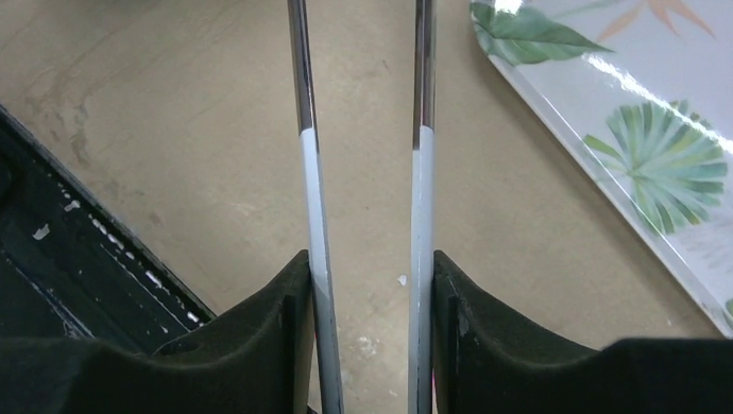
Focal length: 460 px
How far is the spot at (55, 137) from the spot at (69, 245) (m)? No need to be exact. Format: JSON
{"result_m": 0.07}
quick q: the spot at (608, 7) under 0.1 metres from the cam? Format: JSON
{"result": false}
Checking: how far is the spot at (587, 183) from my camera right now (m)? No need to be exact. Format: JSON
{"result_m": 0.24}
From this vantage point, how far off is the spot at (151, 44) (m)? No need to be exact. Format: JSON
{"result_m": 0.29}
